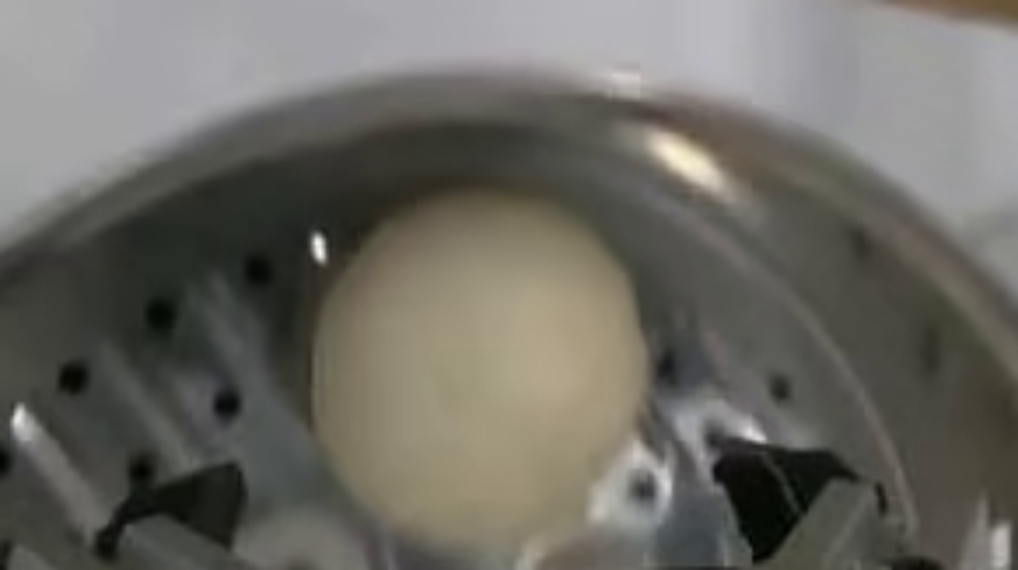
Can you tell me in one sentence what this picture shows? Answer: A smooth, cream-coloured ball that looks like a bun sits inside a shiny metal container with small holes in it, with dark gripper tips at the bottom of the view.
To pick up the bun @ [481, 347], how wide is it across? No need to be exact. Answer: I'd estimate 68mm.
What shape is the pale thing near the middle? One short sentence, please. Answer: It is round.
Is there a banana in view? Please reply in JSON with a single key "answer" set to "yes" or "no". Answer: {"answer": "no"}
